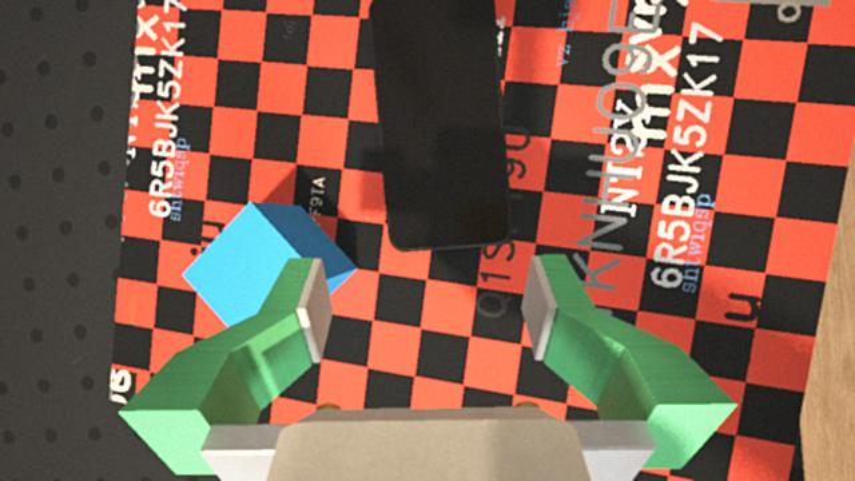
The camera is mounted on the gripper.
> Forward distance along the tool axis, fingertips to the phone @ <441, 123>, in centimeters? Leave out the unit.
11.6
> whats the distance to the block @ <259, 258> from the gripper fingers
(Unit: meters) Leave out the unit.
0.099
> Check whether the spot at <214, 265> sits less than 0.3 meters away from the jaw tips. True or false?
true
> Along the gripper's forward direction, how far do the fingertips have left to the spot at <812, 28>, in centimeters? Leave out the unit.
12.4
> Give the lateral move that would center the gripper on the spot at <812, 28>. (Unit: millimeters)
right by 190
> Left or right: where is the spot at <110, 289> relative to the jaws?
left
